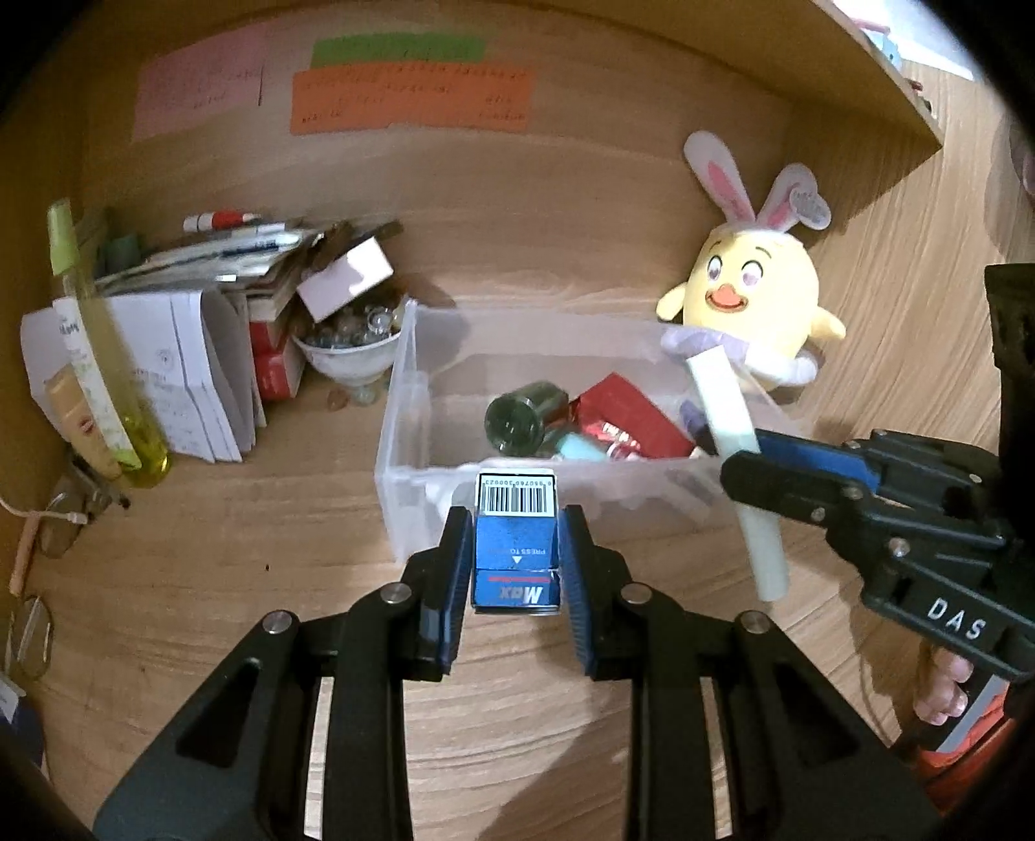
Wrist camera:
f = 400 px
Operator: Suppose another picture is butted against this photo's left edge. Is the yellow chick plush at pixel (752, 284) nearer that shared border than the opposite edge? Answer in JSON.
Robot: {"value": "no"}
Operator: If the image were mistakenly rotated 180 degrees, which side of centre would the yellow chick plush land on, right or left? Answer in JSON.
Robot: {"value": "left"}
